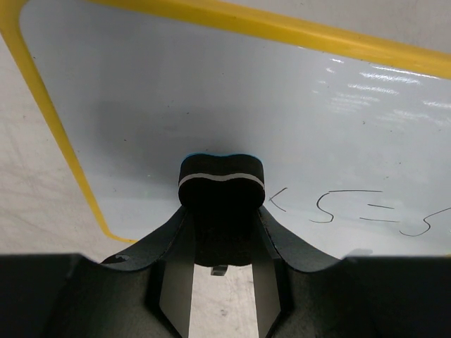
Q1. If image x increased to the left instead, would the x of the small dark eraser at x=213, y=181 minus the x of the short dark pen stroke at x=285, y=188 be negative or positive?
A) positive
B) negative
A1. A

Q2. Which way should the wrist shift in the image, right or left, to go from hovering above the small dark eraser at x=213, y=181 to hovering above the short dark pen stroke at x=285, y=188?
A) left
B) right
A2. B

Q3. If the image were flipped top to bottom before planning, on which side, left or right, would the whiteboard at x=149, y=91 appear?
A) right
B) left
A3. B

